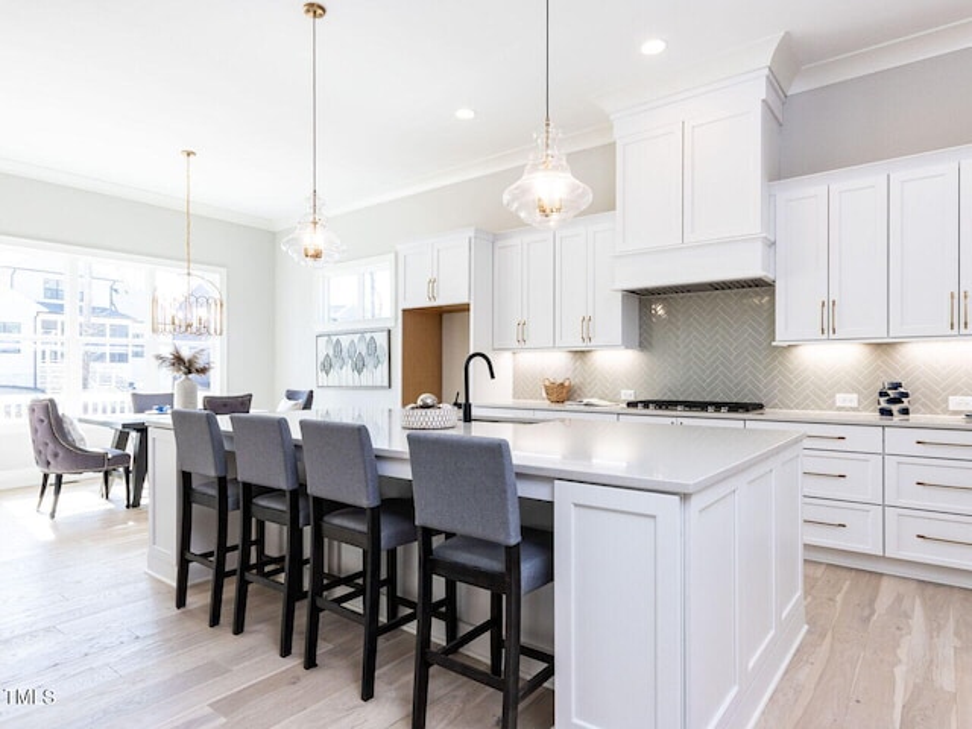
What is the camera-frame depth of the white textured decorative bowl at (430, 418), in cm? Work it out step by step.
Edges: (401, 417), (458, 417)
True size across the line of sight: about 25.9 cm
Apparent size = 458 - 401 = 57 px
Focal length: about 590 px
Distance from the camera = focal length * true size / apparent size = 590 * 25.9 / 57 = 268.1 cm
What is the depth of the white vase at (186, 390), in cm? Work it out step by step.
Edges: (185, 375), (186, 410)
True size across the line of sight: about 27.7 cm
Apparent size = sqrt((186 - 185)^2 + (410 - 375)^2) = 35 px
Distance from the camera = focal length * true size / apparent size = 590 * 27.7 / 35 = 466.9 cm
